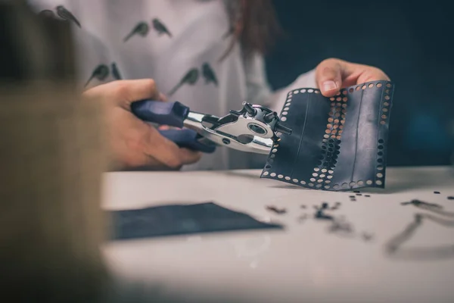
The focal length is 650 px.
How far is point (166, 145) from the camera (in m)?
0.797
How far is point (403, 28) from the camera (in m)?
0.902
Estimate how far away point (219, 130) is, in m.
0.721
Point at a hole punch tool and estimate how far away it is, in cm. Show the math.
Location: (213, 127)
Endpoints: (132, 112), (290, 133)
Size in the image = √((290 − 132)² + (133 − 112)²) = 159 px
Physical size ≈ 17.8 cm
Distance = focal length × physical size / size in the image = 650 × 17.8 / 159 = 72.8 cm
